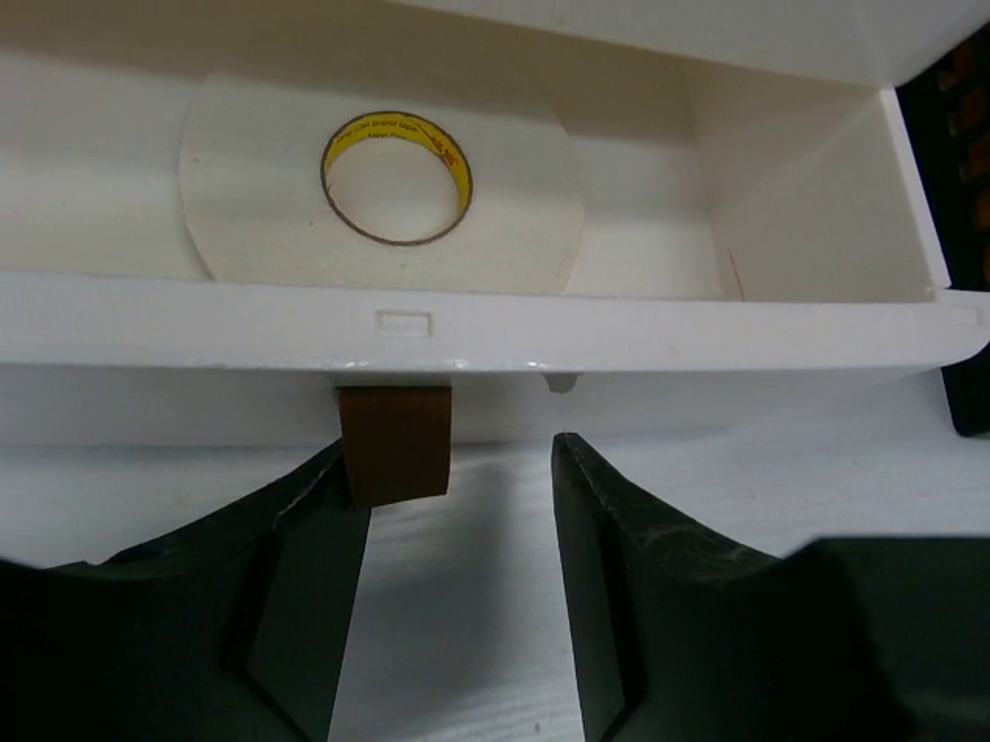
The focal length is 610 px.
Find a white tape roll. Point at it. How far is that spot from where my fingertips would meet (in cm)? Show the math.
Where the fingertips would meet: pixel (461, 445), depth: about 14.9 cm
White tape roll: pixel (266, 115), depth: about 17.4 cm
Ahead = object depth - fingertip depth = 17.4 - 14.9 = 2.5 cm
Right of the fingertips: about -5.7 cm
Down from the fingertips: about -9.2 cm
Straight-line distance = sqrt(ahead^2 + right^2 + down^2) = sqrt(2.5^2 + (-5.7)^2 + (-9.2)^2) = 11.1 cm
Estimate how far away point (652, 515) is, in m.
0.090
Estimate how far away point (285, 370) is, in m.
0.091
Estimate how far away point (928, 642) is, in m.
0.030
